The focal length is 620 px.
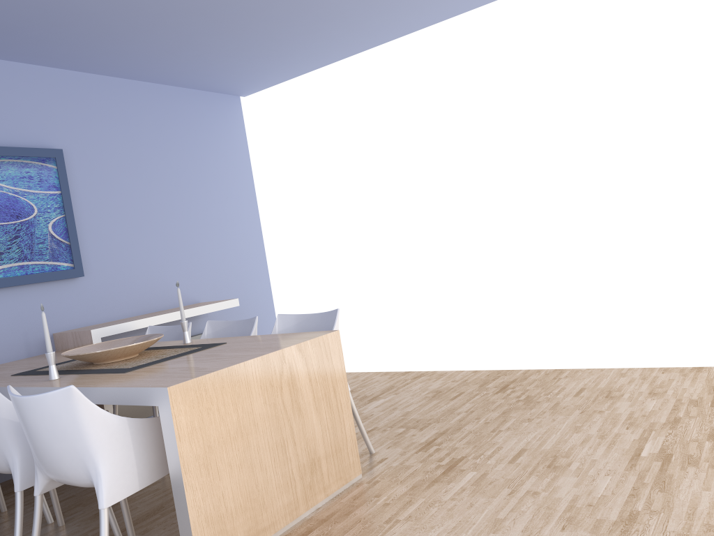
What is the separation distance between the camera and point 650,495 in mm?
2320

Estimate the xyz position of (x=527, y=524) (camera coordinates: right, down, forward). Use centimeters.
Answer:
(62, 93, 225)

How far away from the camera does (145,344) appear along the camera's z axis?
120 inches

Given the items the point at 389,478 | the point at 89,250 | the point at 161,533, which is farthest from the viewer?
the point at 89,250

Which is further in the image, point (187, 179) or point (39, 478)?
point (187, 179)

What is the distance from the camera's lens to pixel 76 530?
9.41 feet

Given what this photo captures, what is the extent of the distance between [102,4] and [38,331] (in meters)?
2.12

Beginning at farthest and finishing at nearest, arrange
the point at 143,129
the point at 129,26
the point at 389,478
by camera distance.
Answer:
the point at 143,129
the point at 129,26
the point at 389,478

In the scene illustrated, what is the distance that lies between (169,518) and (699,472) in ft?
7.47

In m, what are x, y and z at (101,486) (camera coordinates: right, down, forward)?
(-0.86, 0.73, 2.07)

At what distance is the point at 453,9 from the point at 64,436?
3844 mm

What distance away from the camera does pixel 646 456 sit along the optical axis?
8.80 feet

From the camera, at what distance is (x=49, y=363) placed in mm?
2779

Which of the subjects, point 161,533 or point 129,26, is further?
point 129,26

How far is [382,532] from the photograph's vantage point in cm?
236

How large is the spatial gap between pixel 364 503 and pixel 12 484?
7.89 feet

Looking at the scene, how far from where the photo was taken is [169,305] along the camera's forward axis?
4994 mm

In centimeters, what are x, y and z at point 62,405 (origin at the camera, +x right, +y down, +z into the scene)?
(-97, 46, 204)

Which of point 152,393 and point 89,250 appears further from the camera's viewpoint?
point 89,250

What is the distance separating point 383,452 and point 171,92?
11.8ft

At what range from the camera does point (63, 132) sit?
4.42m

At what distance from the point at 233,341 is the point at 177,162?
259 cm

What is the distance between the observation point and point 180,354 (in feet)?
9.68
